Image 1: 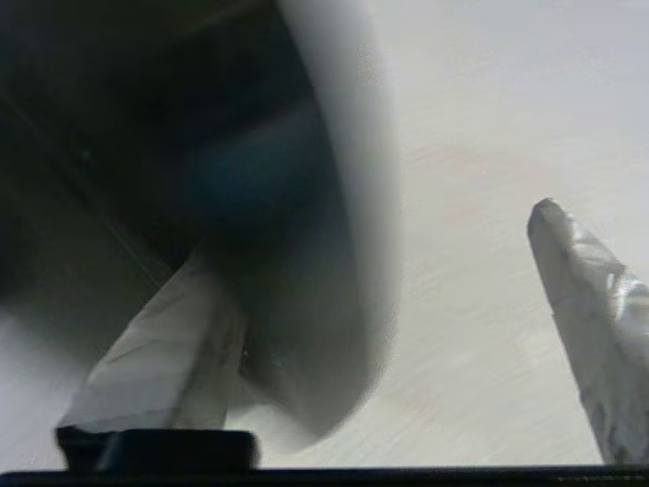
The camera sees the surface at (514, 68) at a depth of 0.316 metres.
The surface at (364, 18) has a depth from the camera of 0.350 metres.
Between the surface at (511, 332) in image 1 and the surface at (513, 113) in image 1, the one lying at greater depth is the surface at (513, 113) in image 1.
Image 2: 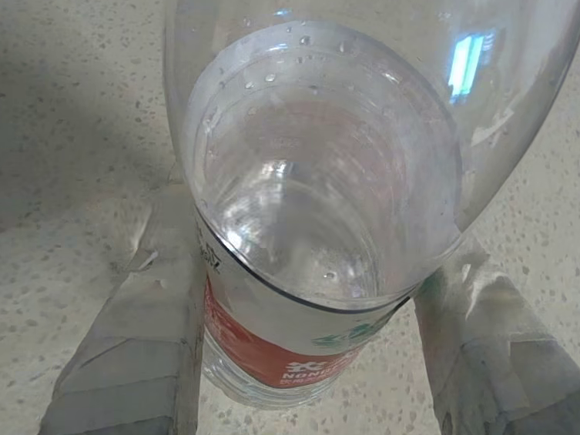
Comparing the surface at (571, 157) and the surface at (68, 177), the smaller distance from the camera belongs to the surface at (68, 177).
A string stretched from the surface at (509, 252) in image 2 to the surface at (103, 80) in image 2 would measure 0.203 metres.
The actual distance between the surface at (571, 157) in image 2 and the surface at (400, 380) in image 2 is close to 0.166 metres.
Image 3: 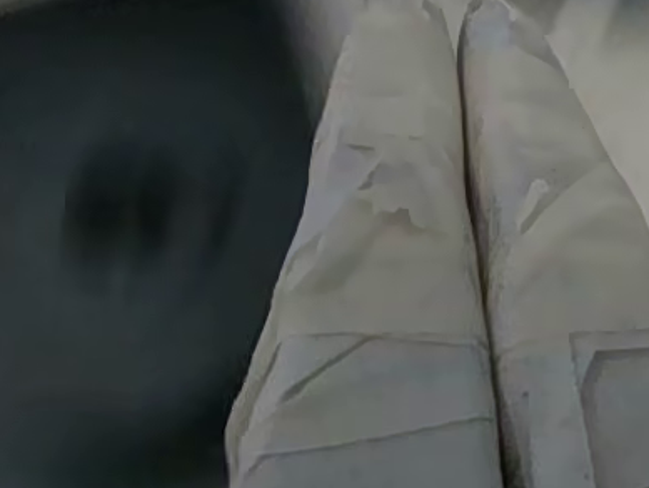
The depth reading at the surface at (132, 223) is 0.343 metres.
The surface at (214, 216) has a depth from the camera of 0.340 metres.
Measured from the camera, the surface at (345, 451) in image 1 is 0.191 metres away.
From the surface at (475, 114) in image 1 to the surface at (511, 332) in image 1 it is 0.157 metres.
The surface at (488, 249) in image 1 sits 0.239 metres from the camera.
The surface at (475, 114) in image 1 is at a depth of 0.294 metres.
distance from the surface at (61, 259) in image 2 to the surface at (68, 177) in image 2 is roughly 0.038 metres
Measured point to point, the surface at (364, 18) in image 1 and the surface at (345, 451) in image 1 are 0.318 metres apart.
